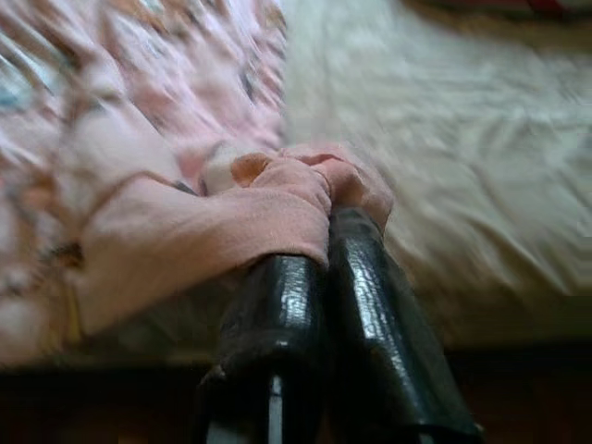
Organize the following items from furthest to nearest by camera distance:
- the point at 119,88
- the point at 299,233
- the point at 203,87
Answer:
1. the point at 203,87
2. the point at 119,88
3. the point at 299,233

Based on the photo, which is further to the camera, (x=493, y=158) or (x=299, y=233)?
(x=493, y=158)

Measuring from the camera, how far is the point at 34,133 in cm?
46.7

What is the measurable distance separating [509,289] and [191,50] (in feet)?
1.951

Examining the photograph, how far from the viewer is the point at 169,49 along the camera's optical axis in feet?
1.904

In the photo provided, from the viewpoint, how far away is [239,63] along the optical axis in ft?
2.054

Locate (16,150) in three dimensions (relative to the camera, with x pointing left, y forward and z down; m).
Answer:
(0.339, 0.453, -0.084)

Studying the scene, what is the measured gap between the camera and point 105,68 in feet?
1.667

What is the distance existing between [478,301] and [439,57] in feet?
1.819

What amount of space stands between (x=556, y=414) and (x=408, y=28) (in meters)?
0.964

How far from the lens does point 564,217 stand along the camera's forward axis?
555mm

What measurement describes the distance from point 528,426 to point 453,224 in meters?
0.644

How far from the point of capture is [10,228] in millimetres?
408

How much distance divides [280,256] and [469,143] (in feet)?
2.149

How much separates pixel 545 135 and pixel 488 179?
0.652ft

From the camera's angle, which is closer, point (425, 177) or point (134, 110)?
point (134, 110)

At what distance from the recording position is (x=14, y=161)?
446mm

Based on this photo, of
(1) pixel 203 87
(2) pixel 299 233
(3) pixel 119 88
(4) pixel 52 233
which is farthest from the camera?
(1) pixel 203 87

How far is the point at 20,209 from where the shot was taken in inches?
16.57

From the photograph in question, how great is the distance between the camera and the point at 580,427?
2.742 ft

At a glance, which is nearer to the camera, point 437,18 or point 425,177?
point 425,177

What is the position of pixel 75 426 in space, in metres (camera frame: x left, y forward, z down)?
(0.500, 0.852, 0.482)

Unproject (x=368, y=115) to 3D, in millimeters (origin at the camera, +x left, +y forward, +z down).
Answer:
(-132, 637, -179)
